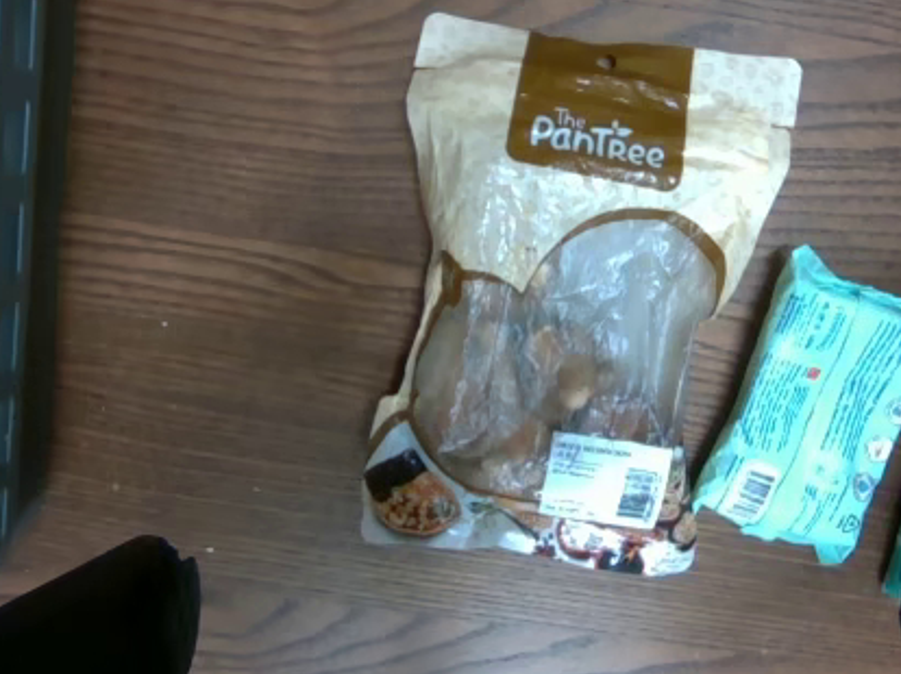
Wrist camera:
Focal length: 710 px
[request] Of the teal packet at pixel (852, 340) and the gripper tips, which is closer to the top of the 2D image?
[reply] the teal packet at pixel (852, 340)
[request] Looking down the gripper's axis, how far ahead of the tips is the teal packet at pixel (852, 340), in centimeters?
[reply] ~19.0 centimeters
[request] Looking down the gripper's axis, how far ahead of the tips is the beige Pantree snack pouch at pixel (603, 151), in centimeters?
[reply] ~21.2 centimeters
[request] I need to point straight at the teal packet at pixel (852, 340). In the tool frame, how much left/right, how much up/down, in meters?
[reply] right 0.135 meters / down 0.060 meters
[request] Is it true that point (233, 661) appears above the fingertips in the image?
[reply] no
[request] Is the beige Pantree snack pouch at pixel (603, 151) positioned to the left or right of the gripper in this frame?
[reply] right
